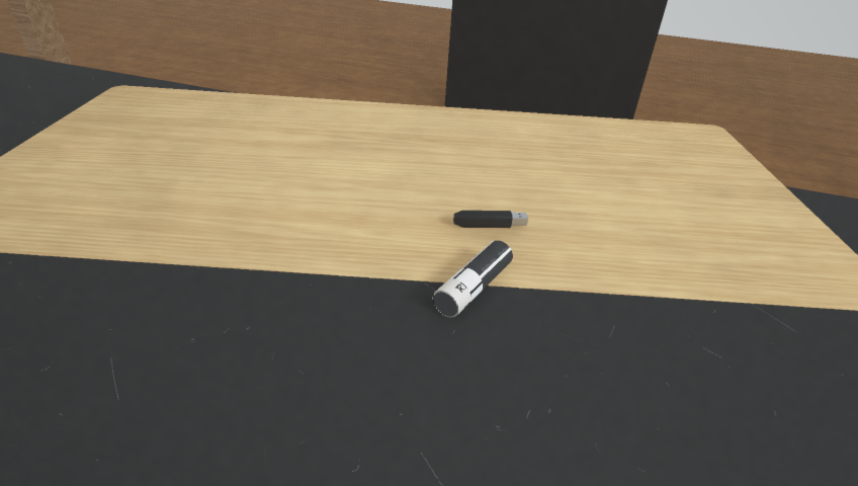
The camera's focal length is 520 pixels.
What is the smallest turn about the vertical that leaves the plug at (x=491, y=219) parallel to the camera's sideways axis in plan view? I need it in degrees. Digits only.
3
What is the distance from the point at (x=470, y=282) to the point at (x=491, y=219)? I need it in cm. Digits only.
8.5
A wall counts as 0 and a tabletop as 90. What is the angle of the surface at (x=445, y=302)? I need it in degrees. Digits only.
0
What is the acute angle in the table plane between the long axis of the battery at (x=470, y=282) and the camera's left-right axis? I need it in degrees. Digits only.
54
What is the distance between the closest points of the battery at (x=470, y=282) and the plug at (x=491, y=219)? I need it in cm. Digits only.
3.5
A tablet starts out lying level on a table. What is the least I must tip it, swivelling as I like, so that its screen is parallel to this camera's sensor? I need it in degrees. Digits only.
55
